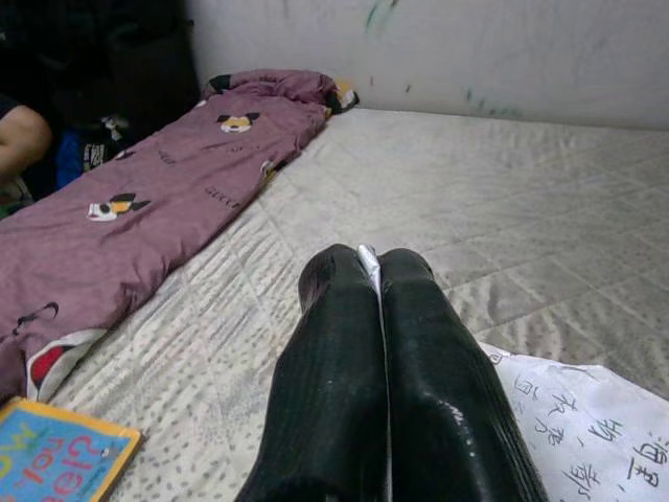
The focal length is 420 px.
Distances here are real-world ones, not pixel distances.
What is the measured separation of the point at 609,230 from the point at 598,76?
1.838 feet

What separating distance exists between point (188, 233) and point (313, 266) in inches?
29.12

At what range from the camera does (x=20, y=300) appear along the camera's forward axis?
65.9cm

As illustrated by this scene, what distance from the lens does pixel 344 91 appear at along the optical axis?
131.7 centimetres

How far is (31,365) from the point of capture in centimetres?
54.6

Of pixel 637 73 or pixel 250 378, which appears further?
pixel 637 73

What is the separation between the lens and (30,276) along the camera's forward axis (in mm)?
711

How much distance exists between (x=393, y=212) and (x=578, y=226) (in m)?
0.34

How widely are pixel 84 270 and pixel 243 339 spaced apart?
322mm

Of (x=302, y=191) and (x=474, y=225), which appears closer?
(x=474, y=225)

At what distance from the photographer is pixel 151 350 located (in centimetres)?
59.3

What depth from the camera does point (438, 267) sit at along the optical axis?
69.5 centimetres

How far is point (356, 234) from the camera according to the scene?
78.3 cm

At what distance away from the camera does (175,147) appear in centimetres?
110.1

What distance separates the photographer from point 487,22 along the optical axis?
1117mm

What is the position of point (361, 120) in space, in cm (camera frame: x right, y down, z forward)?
(8.0, -37.6, 125.2)

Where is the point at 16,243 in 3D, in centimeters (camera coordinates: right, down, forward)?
(-60.3, -0.9, 80.1)

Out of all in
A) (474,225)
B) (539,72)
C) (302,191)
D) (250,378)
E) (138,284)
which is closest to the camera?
(250,378)

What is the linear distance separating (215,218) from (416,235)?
389mm

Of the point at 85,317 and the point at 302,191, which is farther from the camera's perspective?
the point at 302,191

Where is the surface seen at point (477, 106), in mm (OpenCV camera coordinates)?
(420, -415, 1237)

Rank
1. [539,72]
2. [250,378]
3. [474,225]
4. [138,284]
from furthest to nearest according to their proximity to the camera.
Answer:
[539,72] > [474,225] > [138,284] > [250,378]
